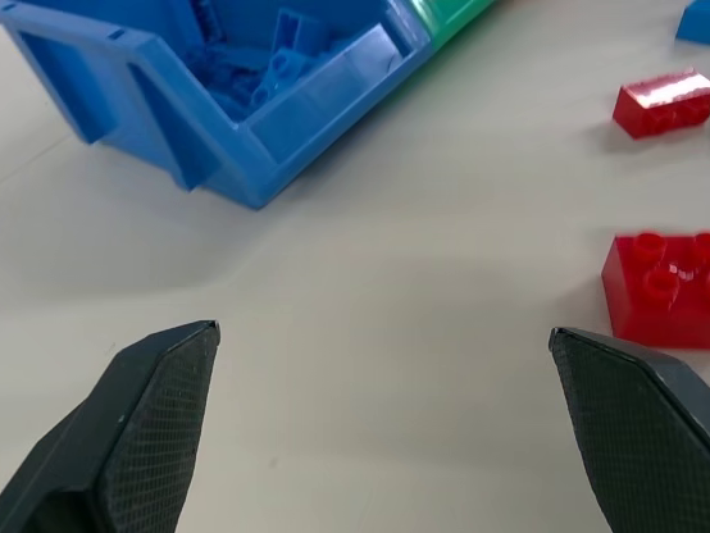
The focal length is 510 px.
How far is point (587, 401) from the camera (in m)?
0.088
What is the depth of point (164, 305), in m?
0.200
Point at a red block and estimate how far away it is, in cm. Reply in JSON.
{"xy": [676, 288], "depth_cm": 13.9}
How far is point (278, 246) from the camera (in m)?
0.211
